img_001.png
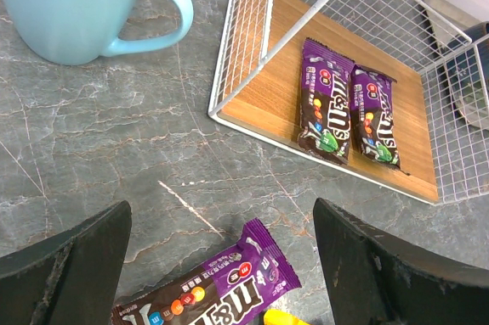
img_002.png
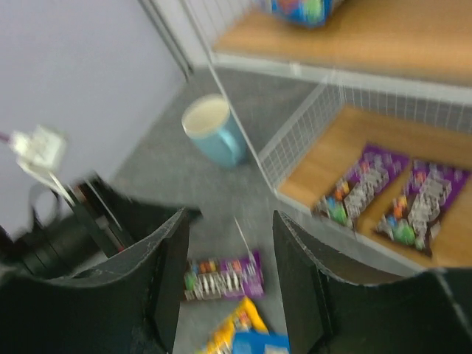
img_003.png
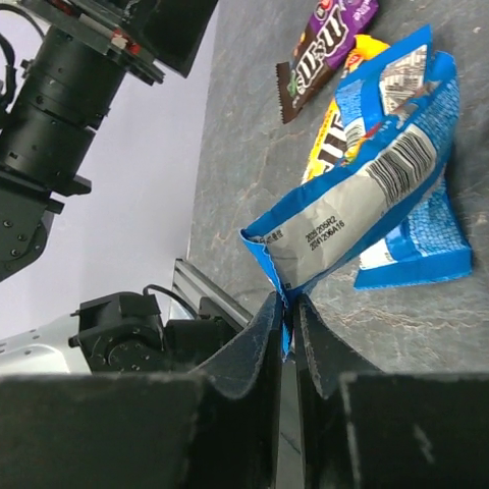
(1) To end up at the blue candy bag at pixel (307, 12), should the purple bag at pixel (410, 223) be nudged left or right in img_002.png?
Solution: Left.
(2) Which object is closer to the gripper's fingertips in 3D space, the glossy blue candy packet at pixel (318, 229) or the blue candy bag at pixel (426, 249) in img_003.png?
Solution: The glossy blue candy packet.
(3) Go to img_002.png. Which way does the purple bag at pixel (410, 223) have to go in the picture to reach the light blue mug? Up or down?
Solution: Up.
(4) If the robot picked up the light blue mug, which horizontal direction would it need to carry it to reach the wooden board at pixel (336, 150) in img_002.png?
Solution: Right.
